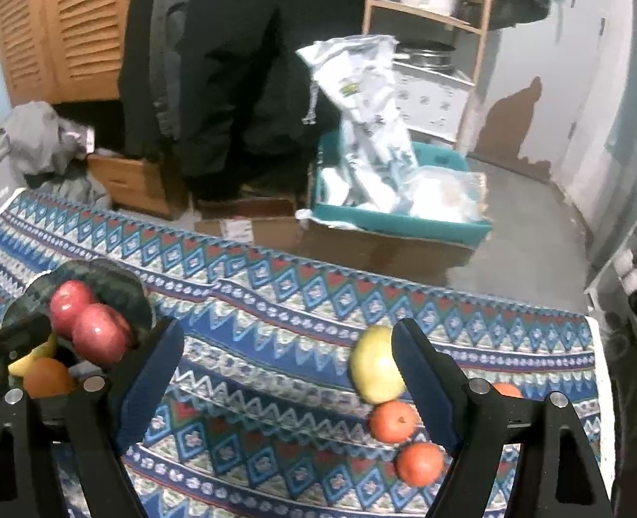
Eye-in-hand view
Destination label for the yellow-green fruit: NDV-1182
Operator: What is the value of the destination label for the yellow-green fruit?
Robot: NDV-1182
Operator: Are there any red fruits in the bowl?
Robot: Yes, there are.
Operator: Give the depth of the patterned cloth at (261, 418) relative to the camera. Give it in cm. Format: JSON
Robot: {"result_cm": 27.2}
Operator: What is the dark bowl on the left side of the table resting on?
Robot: A blue patterned cloth.
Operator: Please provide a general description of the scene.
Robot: Two black gripper arms reach over a table covered with a blue geometric-patterned cloth, on which there are several pieces of fruit and a dark bowl holding more fruit. Behind the table are dark hanging garments, cardboard, a teal bin containing plastic packaging, and a shelf. A door with a brown patch on its surface stands in the background at the right.
